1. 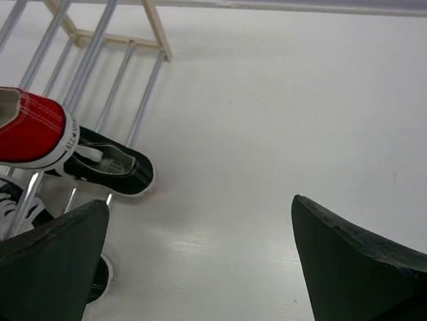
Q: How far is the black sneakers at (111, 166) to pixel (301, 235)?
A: About 30.6 cm.
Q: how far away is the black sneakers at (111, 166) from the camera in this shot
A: About 39.5 cm.
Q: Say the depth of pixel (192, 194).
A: About 47.0 cm.
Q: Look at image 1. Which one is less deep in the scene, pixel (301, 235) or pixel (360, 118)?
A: Pixel (301, 235).
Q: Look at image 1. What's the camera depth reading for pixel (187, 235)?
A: About 45.0 cm.
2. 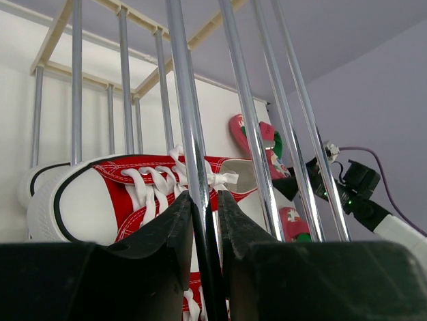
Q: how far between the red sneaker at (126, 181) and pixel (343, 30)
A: About 73.7 cm.
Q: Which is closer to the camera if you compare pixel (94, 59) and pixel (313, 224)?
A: Pixel (313, 224).
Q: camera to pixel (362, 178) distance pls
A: About 59.2 cm.
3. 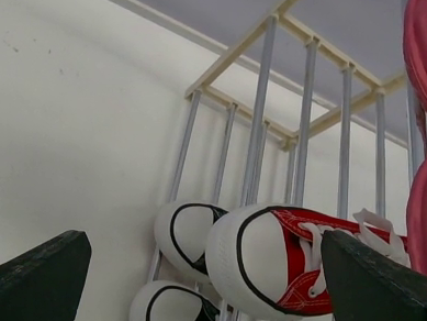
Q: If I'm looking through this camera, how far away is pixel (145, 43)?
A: About 61.1 cm.
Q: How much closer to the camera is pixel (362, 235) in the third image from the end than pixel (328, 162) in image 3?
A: 62.3 cm.
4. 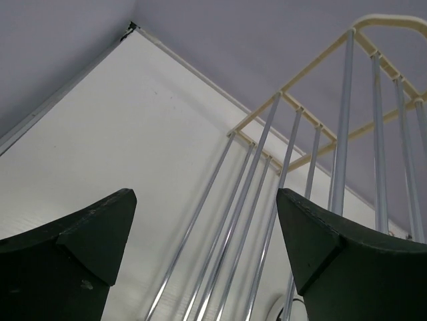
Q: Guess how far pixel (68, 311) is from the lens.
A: About 8.5 cm.
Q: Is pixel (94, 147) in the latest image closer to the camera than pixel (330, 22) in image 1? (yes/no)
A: Yes.
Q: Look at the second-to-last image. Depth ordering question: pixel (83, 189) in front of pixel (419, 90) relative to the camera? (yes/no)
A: No.
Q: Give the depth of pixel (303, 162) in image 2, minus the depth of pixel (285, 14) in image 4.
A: -32.3 cm.
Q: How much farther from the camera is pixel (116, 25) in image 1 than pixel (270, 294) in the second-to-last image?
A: 30.9 cm.
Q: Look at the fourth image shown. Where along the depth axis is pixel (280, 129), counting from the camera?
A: About 76.7 cm.
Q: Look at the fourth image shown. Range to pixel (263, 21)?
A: About 56.0 cm.
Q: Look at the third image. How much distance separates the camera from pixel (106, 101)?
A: About 54.4 cm.
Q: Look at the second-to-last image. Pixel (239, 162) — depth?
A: About 61.7 cm.
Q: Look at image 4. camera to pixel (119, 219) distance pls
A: About 12.7 cm.
